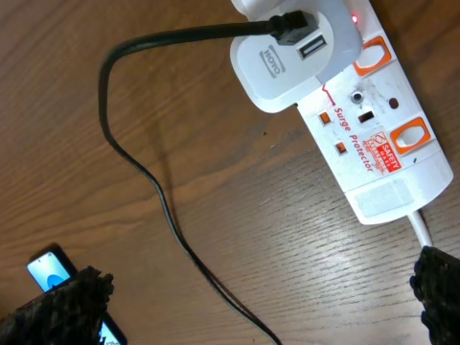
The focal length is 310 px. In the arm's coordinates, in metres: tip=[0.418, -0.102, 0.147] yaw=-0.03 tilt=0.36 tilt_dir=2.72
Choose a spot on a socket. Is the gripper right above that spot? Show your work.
Socket: at (375, 144)
Spot straight below the gripper: (316, 159)
Offset right in the image ≈ 0.039 m
Offset up in the image ≈ 0.020 m
Image right, in the arm's axes = (cos(yaw), sin(yaw)) = (cos(-0.03), sin(-0.03)) = (1.000, -0.030)
Image up, in the arm's axes = (-sin(yaw), cos(yaw)) = (0.030, 1.000)
Move = offset right * image right + offset up * image up = 0.039 * (1.000, -0.030) + 0.020 * (0.030, 1.000) = (0.040, 0.019) m
New position = tip + move = (0.418, -0.102) + (0.040, 0.019) = (0.458, -0.083) m
Distance to move = sqrt(0.040^2 + 0.019^2) = 0.044 m
Lined up (within 0.02 m)? 0.044 >= 0.02, so no
